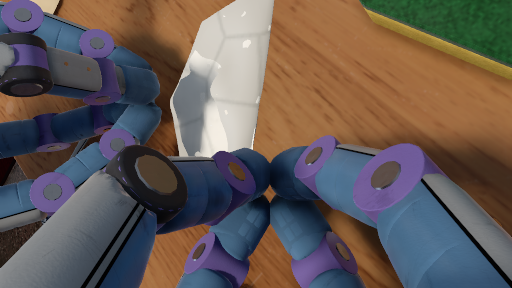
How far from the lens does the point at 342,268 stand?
14.8cm

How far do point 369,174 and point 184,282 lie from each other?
87mm

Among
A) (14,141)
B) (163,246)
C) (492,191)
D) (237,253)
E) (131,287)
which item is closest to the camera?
(131,287)

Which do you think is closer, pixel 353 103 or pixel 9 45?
pixel 9 45

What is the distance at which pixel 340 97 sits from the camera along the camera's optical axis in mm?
226

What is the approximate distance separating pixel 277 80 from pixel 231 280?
134 millimetres

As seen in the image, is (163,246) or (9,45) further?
(163,246)

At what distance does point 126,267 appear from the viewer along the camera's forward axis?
74 millimetres

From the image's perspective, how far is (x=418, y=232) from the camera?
0.249 ft

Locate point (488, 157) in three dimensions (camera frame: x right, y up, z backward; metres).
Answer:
(0.114, -0.007, -0.189)

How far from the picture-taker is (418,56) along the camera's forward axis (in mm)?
206

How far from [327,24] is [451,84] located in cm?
7.8

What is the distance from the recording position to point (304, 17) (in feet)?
0.784

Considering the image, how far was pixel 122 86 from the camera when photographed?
21.1 centimetres

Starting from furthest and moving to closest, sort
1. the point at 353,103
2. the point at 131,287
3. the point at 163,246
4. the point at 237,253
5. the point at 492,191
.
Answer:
the point at 163,246 → the point at 353,103 → the point at 492,191 → the point at 237,253 → the point at 131,287

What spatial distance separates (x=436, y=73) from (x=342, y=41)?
56mm

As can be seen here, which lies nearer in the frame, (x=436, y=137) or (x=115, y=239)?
(x=115, y=239)

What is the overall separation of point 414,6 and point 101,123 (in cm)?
19.7

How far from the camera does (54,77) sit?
17.6 centimetres

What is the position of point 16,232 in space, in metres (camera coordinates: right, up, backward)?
(-1.085, -0.401, -1.741)

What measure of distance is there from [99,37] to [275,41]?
0.356ft

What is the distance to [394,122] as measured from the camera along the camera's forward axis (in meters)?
0.211

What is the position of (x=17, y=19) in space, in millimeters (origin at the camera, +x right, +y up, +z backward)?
(-135, 71, -218)
